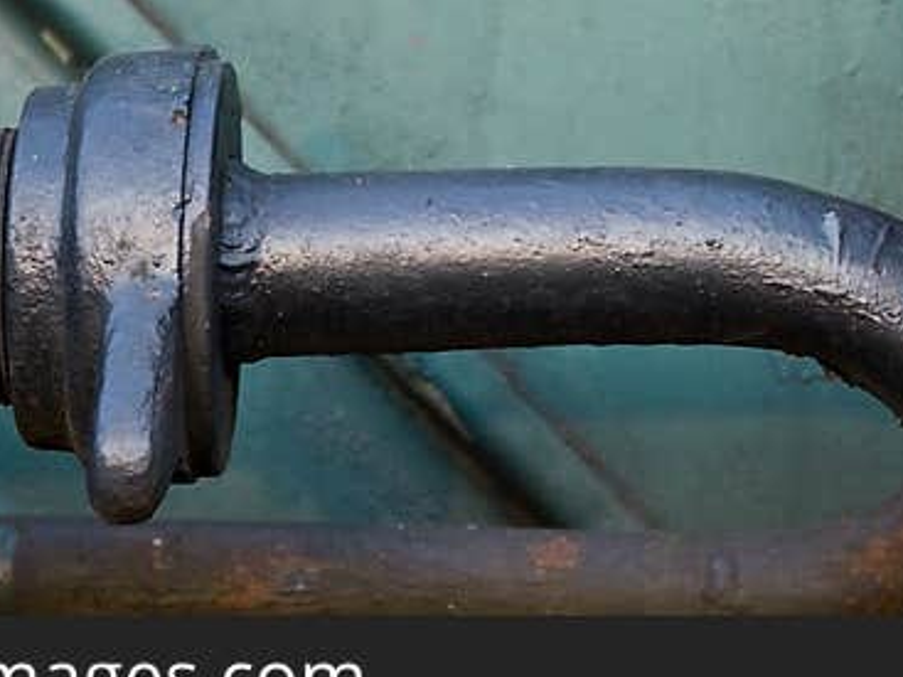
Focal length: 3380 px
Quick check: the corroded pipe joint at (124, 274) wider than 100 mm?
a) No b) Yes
a) No
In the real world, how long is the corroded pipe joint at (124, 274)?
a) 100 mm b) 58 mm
a) 100 mm
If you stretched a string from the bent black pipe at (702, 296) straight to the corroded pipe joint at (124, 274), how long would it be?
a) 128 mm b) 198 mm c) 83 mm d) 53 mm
a) 128 mm
